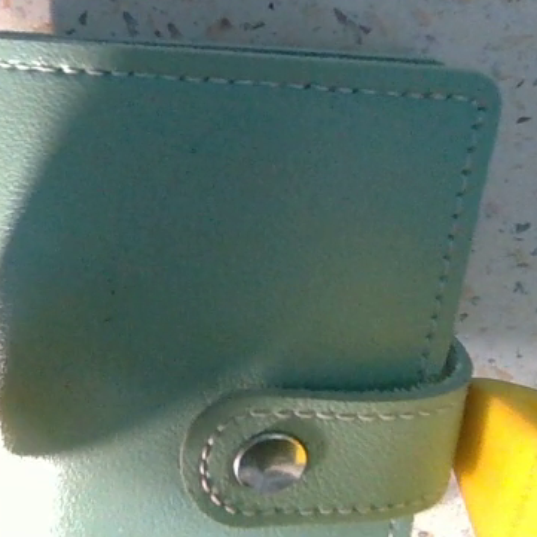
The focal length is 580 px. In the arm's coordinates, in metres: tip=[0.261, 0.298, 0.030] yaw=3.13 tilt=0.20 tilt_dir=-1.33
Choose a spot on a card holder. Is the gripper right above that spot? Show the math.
Card holder: pixel (222, 278)
Spot straight below the gripper: (202, 411)
Gap right in the image: about 0.004 m
Gap up in the image: about 0.026 m
Image right, in the arm's axes = (cos(yaw), sin(yaw)) = (cos(3.13), sin(3.13)) = (-1.000, 0.012)
Image up, in the arm's axes = (-sin(yaw), cos(yaw)) = (-0.012, -1.000)
Move = gap right * image right + gap up * image up = 0.004 * (-1.000, 0.012) + 0.026 * (-0.012, -1.000) = (-0.004, -0.026) m
Goal = tip + move = (0.261, 0.298) + (-0.004, -0.026) = (0.257, 0.272) m
Length of the move = sqrt((-0.004)^2 + (-0.026)^2) = 0.026 m
Lined up (within 0.02 m)? 0.026 >= 0.02, so no
